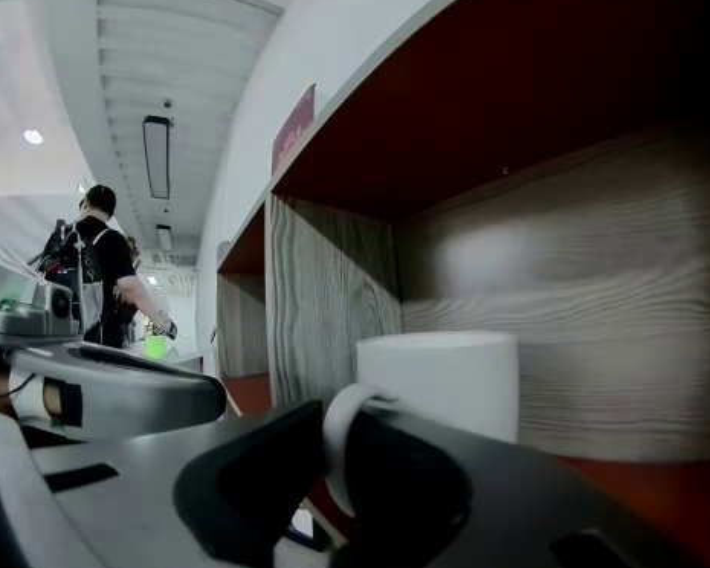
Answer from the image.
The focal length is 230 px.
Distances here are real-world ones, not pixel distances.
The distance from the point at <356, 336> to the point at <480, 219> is 5.4 in.
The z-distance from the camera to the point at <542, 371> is 5.0 in.
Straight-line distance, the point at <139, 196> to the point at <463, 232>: 146.7 in.
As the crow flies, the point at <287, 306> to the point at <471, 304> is 5.5 in.
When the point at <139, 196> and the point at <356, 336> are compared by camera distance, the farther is the point at <139, 196>.
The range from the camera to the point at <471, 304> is 6.9 in.
